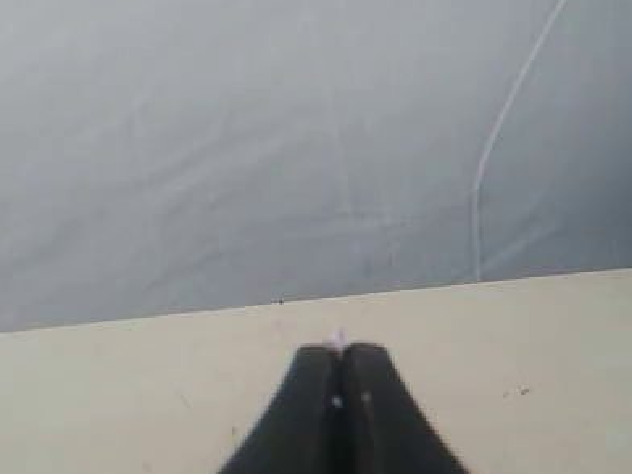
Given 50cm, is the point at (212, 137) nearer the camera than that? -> No.
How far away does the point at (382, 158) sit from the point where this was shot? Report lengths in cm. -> 83.9cm.
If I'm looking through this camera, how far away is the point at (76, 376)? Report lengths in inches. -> 25.3in.
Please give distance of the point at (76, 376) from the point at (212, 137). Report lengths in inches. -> 11.9in.
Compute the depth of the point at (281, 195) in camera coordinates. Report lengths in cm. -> 85.9cm.
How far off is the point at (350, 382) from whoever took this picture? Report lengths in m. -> 0.102m.
